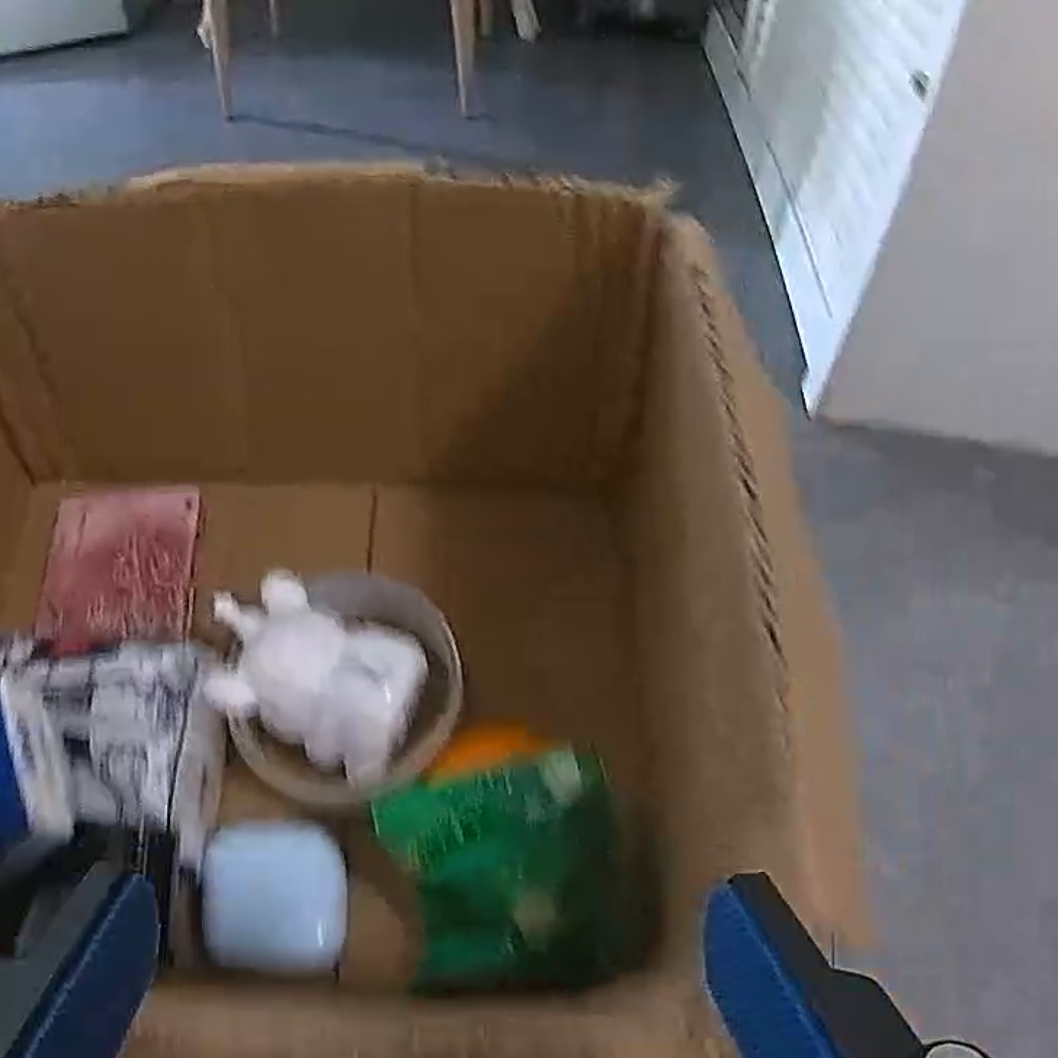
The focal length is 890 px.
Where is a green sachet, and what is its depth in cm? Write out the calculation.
Position in the image: (509, 856)
Edges: (422, 905), (617, 855)
Apparent size = √((617 - 422)² + (905 - 855)²) = 201 px
Actual size ≈ 6.1 cm
Depth = focal length · actual size / apparent size = 890 · 6.1 / 201 = 27.0 cm
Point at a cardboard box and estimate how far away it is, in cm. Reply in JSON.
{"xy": [502, 397], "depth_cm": 31.7}
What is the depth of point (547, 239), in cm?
25.6
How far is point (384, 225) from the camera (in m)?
0.256
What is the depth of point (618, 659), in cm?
32.3
